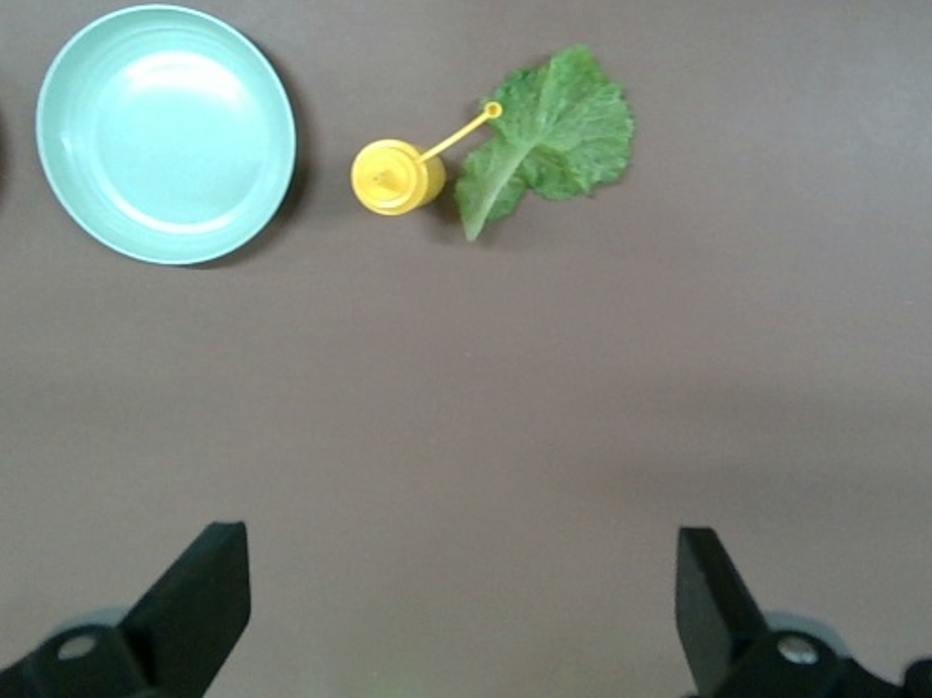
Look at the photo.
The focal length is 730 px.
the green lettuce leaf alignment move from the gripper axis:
right: 1.8 in, up: 4.6 in
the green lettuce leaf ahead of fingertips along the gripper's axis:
16.9 in
